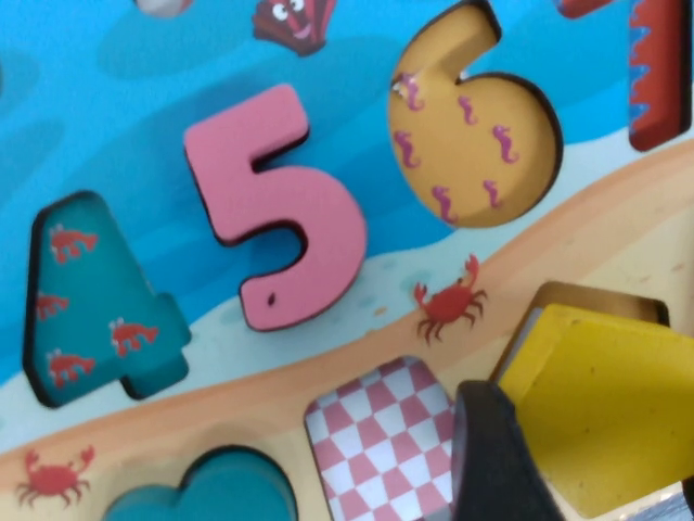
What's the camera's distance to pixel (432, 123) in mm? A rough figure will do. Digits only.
123

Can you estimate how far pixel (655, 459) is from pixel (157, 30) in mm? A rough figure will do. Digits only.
114

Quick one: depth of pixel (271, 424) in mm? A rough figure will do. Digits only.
122

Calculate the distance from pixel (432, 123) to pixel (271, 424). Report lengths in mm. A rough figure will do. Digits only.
64

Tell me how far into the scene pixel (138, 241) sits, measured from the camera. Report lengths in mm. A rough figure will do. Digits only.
120

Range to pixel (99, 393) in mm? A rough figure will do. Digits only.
121

